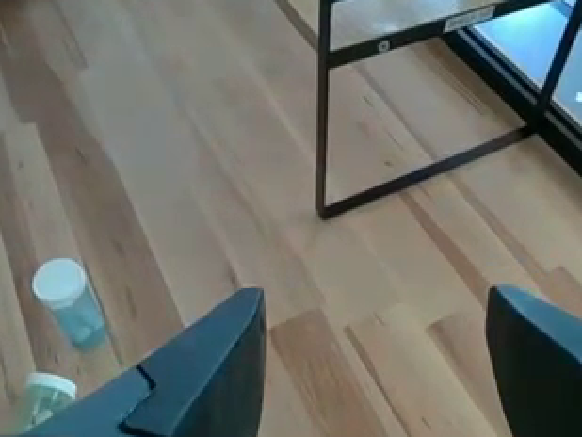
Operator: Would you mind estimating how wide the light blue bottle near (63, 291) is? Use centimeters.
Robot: 2.4 cm
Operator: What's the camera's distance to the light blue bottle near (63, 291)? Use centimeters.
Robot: 32.5 cm
